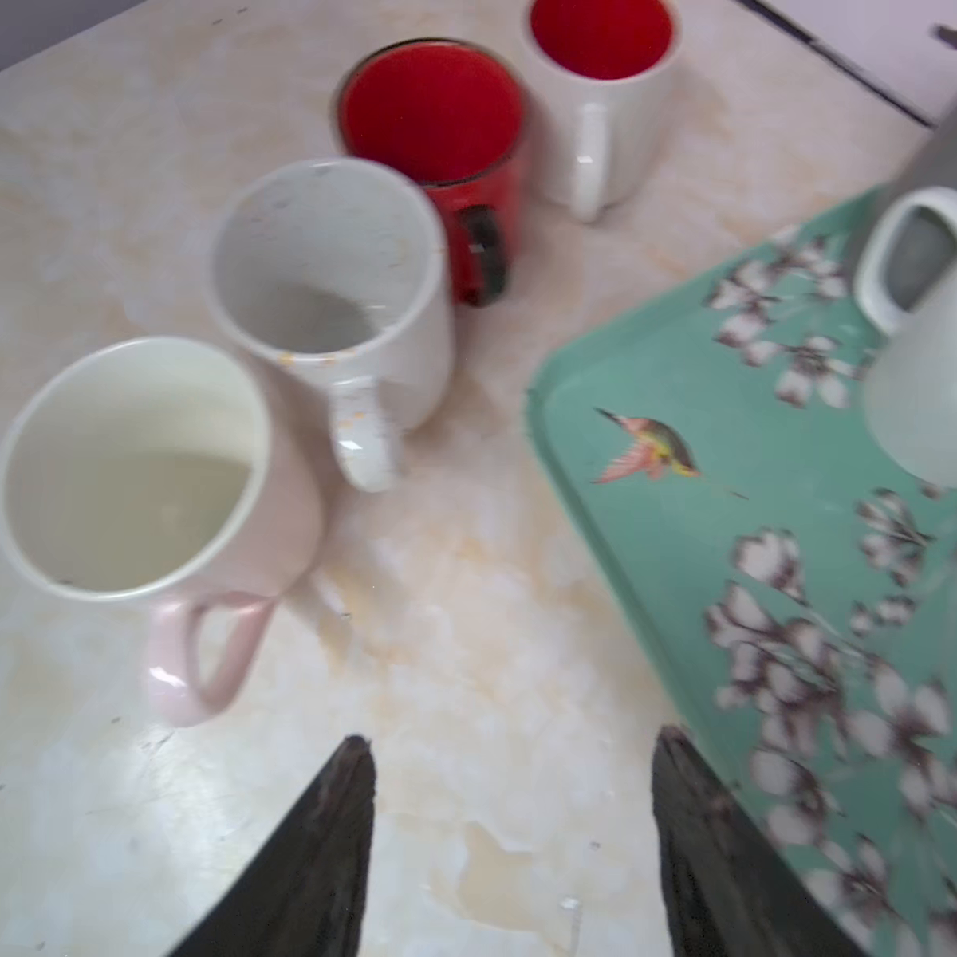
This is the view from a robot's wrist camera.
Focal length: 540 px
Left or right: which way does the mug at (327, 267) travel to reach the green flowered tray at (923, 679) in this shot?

right

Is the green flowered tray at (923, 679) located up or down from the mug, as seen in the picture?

down

